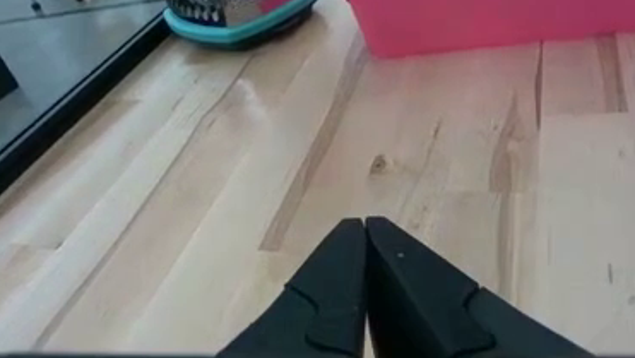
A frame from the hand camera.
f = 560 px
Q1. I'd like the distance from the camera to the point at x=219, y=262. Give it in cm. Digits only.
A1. 28.6

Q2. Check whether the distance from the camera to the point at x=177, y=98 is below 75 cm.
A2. Yes

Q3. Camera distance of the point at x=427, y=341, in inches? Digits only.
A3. 2.7

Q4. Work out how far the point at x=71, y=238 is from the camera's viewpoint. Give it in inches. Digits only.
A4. 13.2

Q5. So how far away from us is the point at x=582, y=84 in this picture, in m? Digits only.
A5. 0.319

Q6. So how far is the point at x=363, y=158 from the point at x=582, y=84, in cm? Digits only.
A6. 13.5

